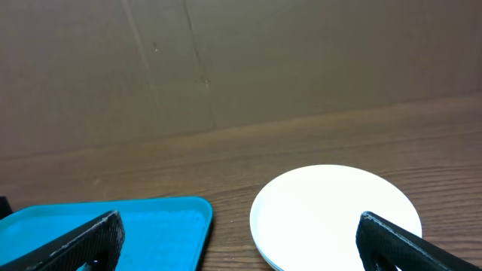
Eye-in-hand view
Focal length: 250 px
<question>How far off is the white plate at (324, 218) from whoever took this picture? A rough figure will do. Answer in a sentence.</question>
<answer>The image puts the white plate at (324, 218) at a depth of 0.31 m.</answer>
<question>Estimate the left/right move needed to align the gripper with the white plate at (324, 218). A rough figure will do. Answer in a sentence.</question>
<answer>The left/right displacement of the white plate at (324, 218) relative to the tool tip is 0.11 m to the right.</answer>
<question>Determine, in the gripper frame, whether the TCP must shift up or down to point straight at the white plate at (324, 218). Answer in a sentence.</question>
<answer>In the end effector's frame, pointing straight at the white plate at (324, 218) requires the gripper to move down.</answer>
